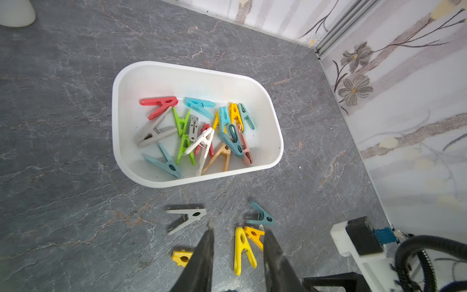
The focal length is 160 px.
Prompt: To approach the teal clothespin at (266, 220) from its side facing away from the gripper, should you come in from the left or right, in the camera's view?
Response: right

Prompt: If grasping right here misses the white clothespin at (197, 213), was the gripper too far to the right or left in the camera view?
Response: right

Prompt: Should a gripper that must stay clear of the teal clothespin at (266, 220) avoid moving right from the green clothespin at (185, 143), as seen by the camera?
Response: yes

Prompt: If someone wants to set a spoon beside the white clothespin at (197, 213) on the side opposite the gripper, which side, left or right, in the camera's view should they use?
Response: left

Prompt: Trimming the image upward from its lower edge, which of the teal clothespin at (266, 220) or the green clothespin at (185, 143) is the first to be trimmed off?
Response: the teal clothespin

